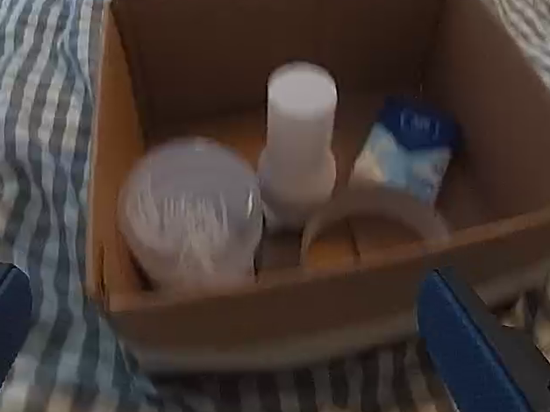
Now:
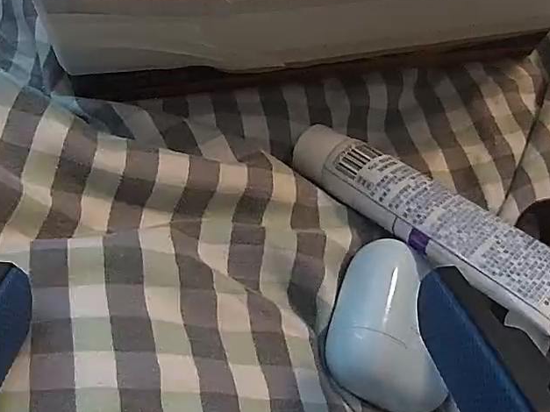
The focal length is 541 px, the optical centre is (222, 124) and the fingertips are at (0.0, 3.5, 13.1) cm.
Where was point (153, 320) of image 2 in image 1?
out of view
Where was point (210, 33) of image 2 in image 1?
[257, 356]
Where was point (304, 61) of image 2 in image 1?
[327, 358]
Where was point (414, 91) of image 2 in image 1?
[416, 351]
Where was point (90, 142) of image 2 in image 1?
out of view
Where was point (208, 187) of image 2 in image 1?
out of view
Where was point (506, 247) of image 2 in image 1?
out of view
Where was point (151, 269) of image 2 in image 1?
out of view
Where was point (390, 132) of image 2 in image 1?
[396, 390]
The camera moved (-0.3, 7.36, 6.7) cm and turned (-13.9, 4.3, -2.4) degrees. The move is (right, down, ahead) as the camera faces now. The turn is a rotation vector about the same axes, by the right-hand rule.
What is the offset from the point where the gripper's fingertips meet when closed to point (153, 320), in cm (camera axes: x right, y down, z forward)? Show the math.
In image 1: out of view, so can't triangulate
Depth by eye: about 12.0 cm
Right of the camera: about -1.6 cm
Down from the camera: about 4.6 cm
From the fingertips = (right, down, depth) - fingertips = (-1.6, 4.6, 12.0) - (0.0, 3.5, 13.1) = (-1.6, 1.1, -1.1) cm
Would the fingertips close on that exact spot? yes
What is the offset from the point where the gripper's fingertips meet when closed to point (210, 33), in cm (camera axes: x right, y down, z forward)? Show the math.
In image 1: (257, 356)
Lens distortion: too large to triangulate
Depth by eye: about 17.1 cm
Right of the camera = (x - centre x) * depth / focal length = (210 - 222) * 17.1 / 541 = -0.4 cm
Down from the camera = (y - centre y) * depth / focal length = (33 - 124) * 17.1 / 541 = -2.9 cm
From the fingertips = (right, down, depth) - fingertips = (-0.4, -2.9, 17.1) - (0.0, 3.5, 13.1) = (-0.4, -6.4, 4.0) cm
Would the fingertips close on that exact spot? no
